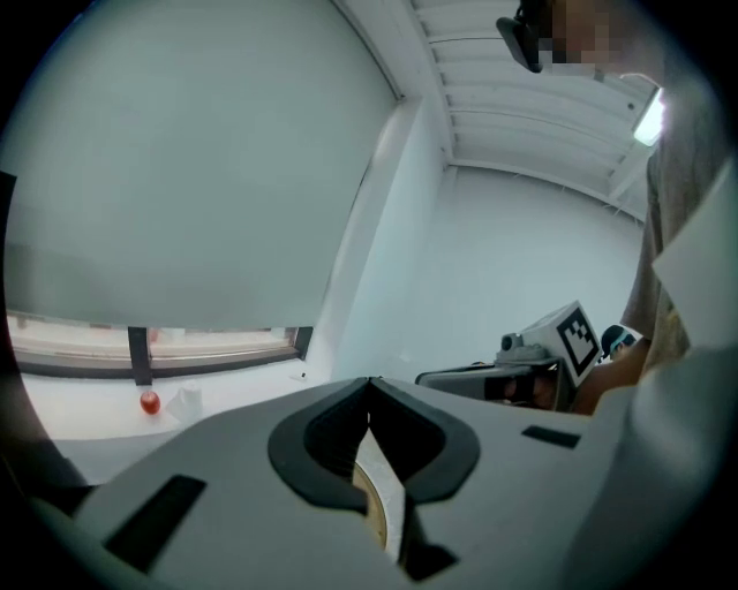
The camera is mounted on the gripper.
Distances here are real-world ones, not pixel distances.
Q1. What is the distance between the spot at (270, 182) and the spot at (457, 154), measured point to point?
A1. It's about 211.2 cm.

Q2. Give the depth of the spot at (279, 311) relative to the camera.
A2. 82.0 cm, roughly.

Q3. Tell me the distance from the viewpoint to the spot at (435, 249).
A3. That's 179.1 cm.

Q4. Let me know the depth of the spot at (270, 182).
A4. Its depth is about 58.3 cm.

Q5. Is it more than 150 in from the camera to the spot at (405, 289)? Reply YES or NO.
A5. NO

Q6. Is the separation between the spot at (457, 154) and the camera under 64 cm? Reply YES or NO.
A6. NO

